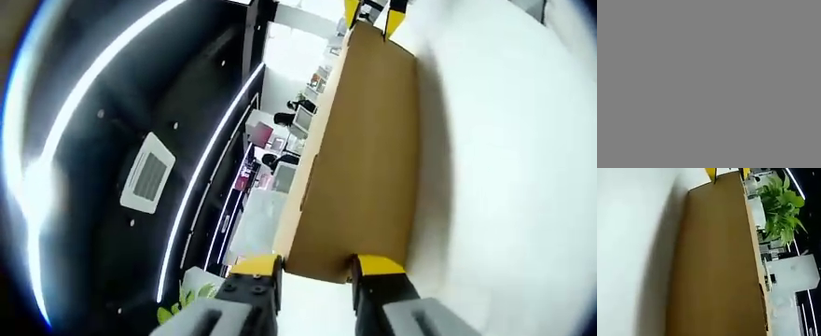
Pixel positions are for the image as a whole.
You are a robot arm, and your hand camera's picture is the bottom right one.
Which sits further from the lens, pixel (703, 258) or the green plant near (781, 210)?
It's the green plant near (781, 210).

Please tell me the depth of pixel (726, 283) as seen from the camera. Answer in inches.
5.6 inches.

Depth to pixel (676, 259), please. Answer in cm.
Approximately 19.5 centimetres.

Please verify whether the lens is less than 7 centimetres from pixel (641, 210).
no

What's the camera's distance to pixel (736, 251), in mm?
I'd estimate 159 millimetres.

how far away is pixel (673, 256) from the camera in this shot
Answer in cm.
20.1 centimetres or so.

